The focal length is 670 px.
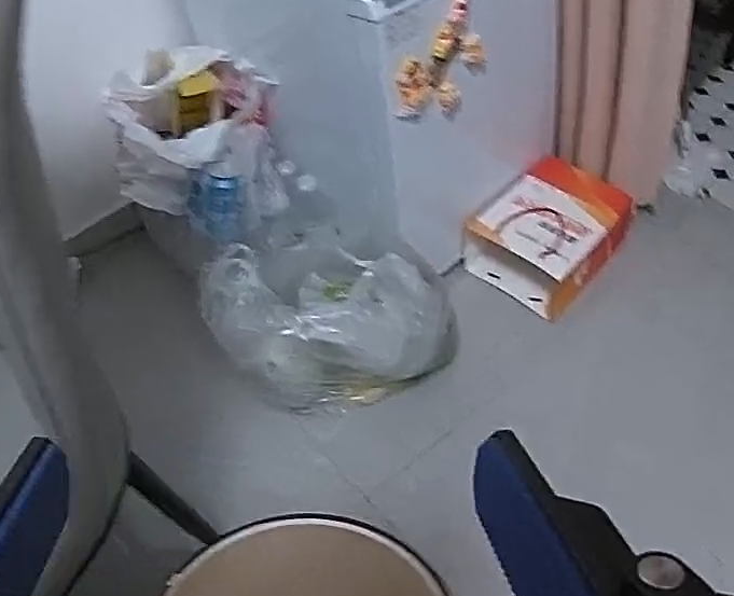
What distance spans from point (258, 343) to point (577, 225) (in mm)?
592

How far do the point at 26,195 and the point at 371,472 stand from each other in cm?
72.4

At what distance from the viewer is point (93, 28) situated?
1074 millimetres

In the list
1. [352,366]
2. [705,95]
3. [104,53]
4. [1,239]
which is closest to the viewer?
[1,239]

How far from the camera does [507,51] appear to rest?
3.315ft

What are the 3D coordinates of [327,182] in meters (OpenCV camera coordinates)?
(-0.067, -0.197, 1.123)

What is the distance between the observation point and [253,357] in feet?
3.228

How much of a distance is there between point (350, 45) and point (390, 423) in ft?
1.870

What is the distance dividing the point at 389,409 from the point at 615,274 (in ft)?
1.655

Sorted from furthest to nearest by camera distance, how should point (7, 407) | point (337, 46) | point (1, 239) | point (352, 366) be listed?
point (352, 366) > point (337, 46) > point (7, 407) > point (1, 239)

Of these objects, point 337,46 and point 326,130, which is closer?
point 337,46

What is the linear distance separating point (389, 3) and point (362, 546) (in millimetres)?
638

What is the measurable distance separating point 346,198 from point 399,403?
35.0 cm

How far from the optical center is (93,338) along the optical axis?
3.924 ft

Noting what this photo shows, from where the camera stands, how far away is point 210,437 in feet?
3.412

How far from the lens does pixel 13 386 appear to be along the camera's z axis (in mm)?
595

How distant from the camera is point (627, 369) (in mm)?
1051

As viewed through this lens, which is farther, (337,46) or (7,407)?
(337,46)

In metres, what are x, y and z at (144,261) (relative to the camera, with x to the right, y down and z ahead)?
(-0.461, -0.075, 1.326)

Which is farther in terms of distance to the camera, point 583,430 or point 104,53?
point 104,53

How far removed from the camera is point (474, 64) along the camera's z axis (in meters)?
0.964

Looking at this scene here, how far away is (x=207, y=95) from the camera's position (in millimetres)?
1097

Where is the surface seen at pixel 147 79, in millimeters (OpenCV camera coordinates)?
(-392, -398, 1108)
